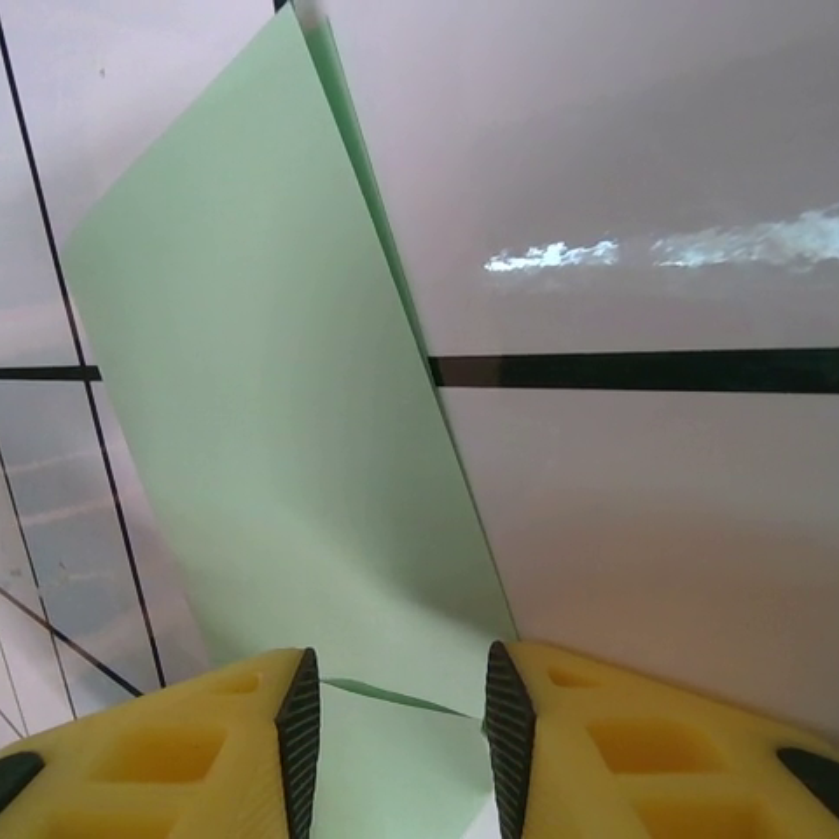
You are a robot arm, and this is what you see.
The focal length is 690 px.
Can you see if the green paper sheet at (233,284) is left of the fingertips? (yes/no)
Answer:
Yes
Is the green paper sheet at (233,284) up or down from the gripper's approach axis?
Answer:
Up
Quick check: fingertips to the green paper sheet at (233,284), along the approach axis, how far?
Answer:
About 1.8 in
